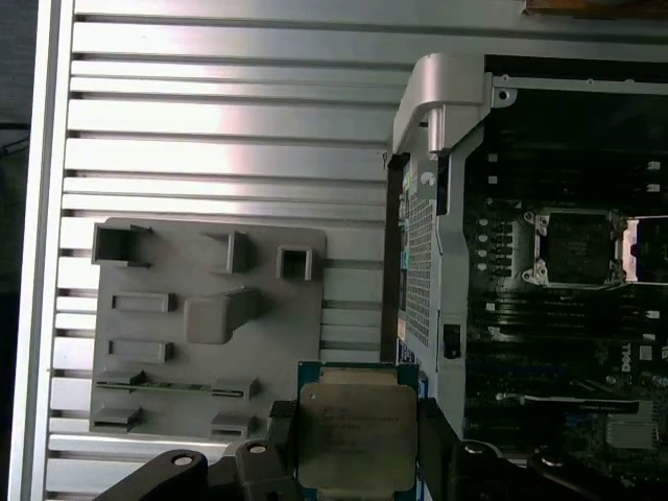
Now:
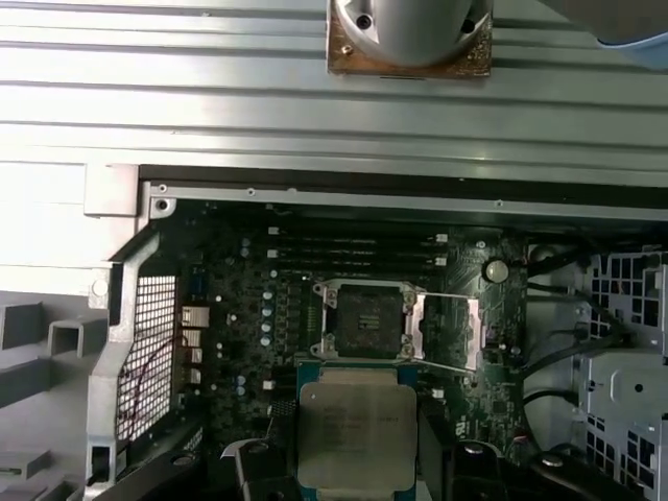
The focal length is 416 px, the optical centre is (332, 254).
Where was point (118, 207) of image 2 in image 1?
[465, 95]
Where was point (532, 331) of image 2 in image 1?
out of view
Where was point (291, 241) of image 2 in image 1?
[504, 170]
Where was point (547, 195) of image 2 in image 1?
out of view
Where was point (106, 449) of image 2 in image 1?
[458, 327]
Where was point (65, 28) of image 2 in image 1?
out of view
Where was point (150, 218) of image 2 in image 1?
[492, 108]
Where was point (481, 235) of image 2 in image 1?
out of view
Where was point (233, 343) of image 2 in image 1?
hidden
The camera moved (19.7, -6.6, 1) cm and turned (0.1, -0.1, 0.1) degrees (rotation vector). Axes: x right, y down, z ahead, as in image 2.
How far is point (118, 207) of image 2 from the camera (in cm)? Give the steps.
Match in image 1: (465, 95)
Lens distortion: small
Corrected for the turn = (465, 95) rotated by (-0.1, 0.1, -0.1) degrees = (465, 96)
Parallax in x = 465 − 118 = 347 px
Pixels from centre = 465 − 332 = 133 px
Depth = (focal length × move right − pixels from centre × move ahead) / parallax = (416 × 19.7 − 133 × 1) / 347 = (8195.2 − 133) / 347 = 8062.2 / 347 = 23.2 cm
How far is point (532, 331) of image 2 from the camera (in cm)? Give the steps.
Match in image 1: out of view, so can't triangulate
Depth by eye ≈ 38.6 cm
